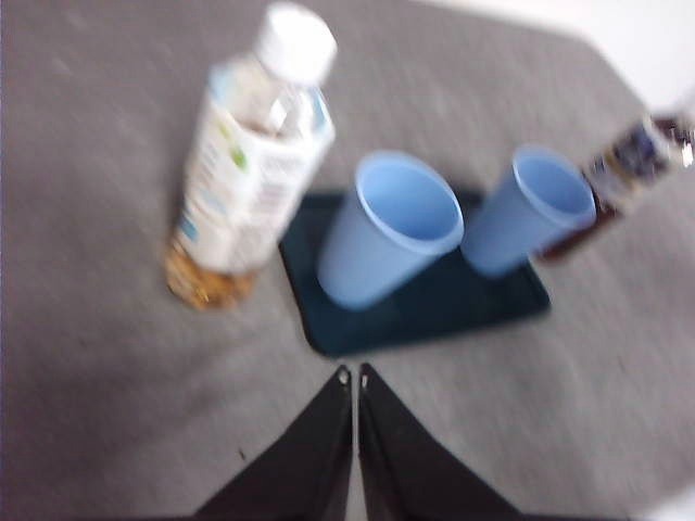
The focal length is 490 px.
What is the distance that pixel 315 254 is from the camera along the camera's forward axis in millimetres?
419

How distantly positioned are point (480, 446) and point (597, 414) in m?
0.144

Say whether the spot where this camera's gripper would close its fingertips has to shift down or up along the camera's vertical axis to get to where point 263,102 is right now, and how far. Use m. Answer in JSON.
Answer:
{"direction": "up", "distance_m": 0.105}

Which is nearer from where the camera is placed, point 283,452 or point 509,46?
point 283,452

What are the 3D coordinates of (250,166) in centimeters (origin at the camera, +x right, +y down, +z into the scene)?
(-5.1, -4.6, 24.0)

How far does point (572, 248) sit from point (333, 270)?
0.298m

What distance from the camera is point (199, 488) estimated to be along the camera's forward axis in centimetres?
29.2

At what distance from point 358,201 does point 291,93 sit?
0.099m

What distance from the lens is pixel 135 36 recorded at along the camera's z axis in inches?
18.71

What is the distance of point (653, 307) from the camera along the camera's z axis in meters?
0.586

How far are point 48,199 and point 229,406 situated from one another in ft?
0.644

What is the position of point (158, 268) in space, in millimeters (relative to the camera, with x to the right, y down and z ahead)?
(-143, 5, 357)

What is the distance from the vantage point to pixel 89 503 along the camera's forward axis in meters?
0.267

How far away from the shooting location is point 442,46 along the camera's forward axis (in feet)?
2.395

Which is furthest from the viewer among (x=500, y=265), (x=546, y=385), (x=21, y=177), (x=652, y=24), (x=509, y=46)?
(x=652, y=24)

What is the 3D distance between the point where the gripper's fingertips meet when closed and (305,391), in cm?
24.0

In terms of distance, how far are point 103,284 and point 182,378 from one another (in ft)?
0.276

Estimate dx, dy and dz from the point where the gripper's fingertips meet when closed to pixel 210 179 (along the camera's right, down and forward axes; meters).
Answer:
(-0.077, -0.073, 0.136)

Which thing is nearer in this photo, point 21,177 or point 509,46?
point 21,177

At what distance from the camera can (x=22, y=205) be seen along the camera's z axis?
0.341 metres

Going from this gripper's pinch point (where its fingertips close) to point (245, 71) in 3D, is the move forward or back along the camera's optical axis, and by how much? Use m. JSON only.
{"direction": "forward", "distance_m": 0.114}

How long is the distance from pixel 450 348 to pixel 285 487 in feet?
1.210

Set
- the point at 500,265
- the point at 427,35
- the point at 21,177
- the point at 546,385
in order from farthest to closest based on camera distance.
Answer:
the point at 427,35 > the point at 500,265 > the point at 546,385 > the point at 21,177

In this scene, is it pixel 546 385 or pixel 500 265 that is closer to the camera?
pixel 546 385

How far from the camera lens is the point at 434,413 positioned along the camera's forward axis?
0.387 m

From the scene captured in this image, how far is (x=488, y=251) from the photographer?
0.471m

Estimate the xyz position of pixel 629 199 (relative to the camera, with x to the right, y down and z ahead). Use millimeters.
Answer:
(261, -60, 474)
